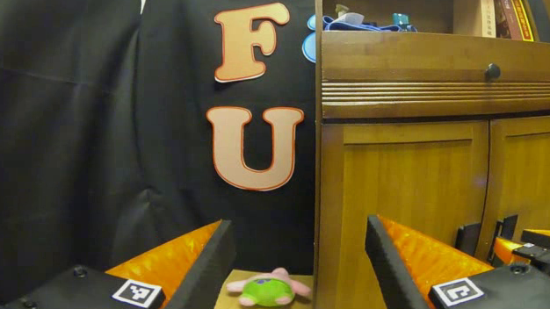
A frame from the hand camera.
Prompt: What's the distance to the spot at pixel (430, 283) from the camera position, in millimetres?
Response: About 86 millimetres

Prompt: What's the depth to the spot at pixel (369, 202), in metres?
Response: About 0.402 metres

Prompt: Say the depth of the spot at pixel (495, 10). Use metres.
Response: About 0.451 metres

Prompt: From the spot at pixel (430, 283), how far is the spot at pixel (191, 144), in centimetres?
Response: About 92.0 centimetres

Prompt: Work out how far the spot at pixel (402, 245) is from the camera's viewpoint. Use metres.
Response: About 0.121 metres

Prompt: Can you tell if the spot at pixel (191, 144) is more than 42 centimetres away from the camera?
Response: Yes

